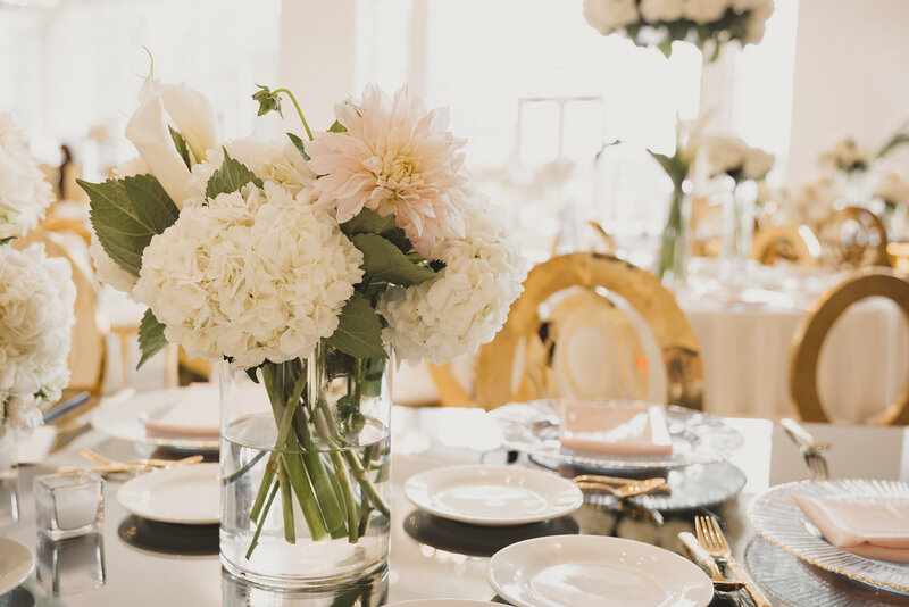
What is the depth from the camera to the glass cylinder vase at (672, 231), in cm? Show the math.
Edge pixels: (680, 187), (670, 286)
Physical size across the view ≈ 31.2 cm
Size in pixels = √((680 − 670)² + (286 − 187)²) = 100 px
Focal length ≈ 890 px
Depth = focal length × physical size ÷ size in pixels = 890 × 31.2 ÷ 100 = 277.7 cm
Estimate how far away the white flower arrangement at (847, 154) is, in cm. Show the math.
Edge pixels: (818, 159), (869, 159)
Physical size across the view ≈ 26.7 cm
Size in pixels = 869 − 818 = 51 px
Depth = focal length × physical size ÷ size in pixels = 890 × 26.7 ÷ 51 = 465.9 cm
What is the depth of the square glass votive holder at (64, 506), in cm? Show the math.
Edge pixels: (35, 505), (103, 505)
Physical size across the view ≈ 6.7 cm
Size in pixels = 103 − 35 = 68 px
Depth = focal length × physical size ÷ size in pixels = 890 × 6.7 ÷ 68 = 87.7 cm
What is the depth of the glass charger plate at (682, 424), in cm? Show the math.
Edge pixels: (498, 431), (743, 444)
Physical size across the view ≈ 32.8 cm
Size in pixels = √((743 − 498)² + (444 − 431)²) = 245 px
Depth = focal length × physical size ÷ size in pixels = 890 × 32.8 ÷ 245 = 119.2 cm
